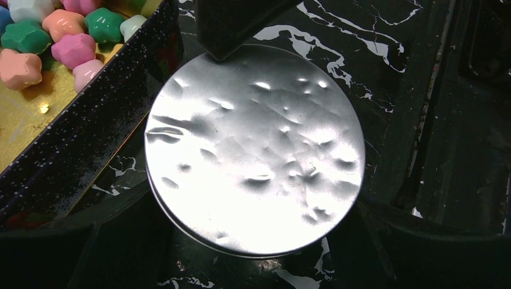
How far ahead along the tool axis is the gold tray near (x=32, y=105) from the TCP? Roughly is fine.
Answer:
3 cm
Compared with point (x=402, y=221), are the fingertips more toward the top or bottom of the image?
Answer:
top
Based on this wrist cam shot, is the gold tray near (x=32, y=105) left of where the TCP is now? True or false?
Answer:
true
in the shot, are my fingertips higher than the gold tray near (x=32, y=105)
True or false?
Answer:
false
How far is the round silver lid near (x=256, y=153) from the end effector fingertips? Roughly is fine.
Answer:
6 cm
